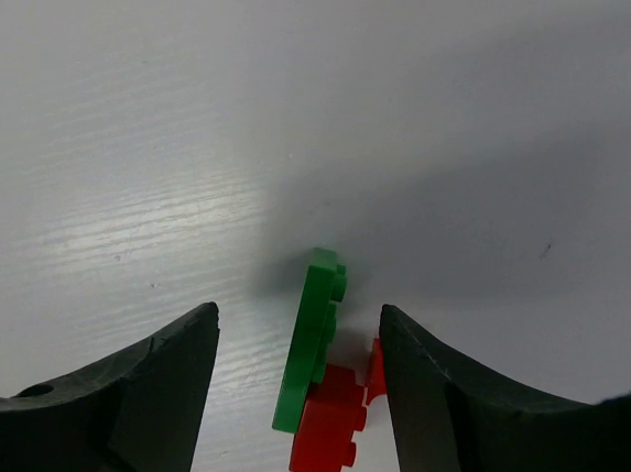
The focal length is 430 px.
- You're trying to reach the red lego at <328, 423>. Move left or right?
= right
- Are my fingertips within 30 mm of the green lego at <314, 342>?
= Yes.
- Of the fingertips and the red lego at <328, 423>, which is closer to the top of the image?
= The fingertips.
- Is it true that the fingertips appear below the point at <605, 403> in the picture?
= No.
